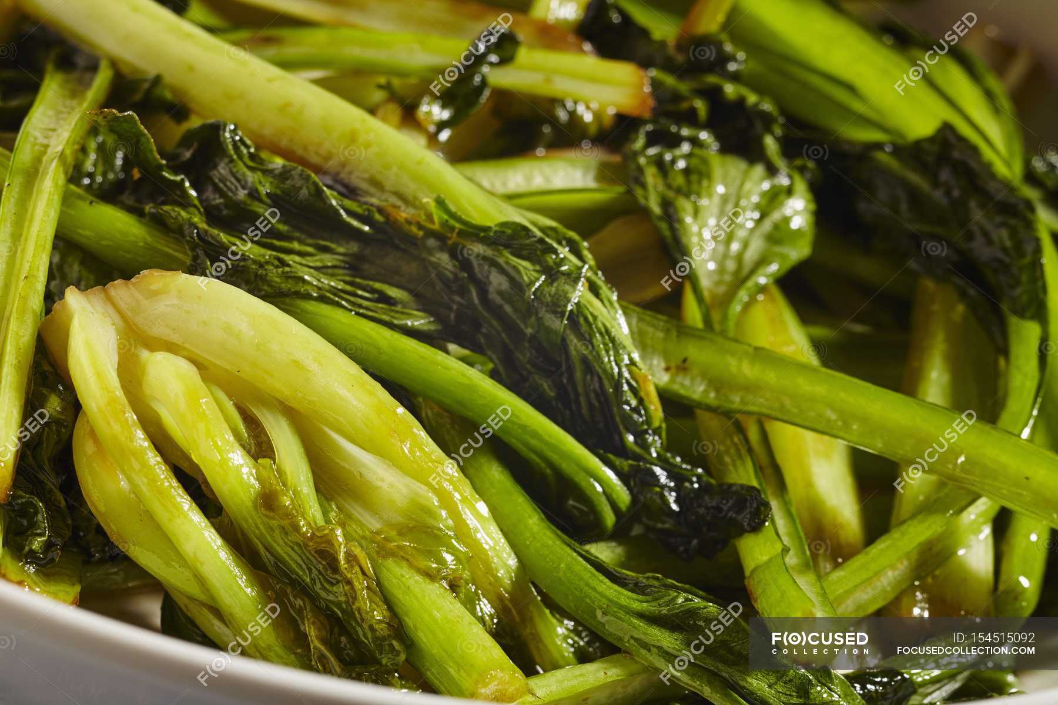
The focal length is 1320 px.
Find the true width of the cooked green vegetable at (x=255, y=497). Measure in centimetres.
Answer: 3.6cm
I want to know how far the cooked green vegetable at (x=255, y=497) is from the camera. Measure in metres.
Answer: 0.160m
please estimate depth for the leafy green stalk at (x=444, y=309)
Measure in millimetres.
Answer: 179mm
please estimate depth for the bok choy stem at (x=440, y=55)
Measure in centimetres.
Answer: 21.7cm
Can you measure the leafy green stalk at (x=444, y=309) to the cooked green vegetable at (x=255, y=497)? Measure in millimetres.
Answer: 37mm
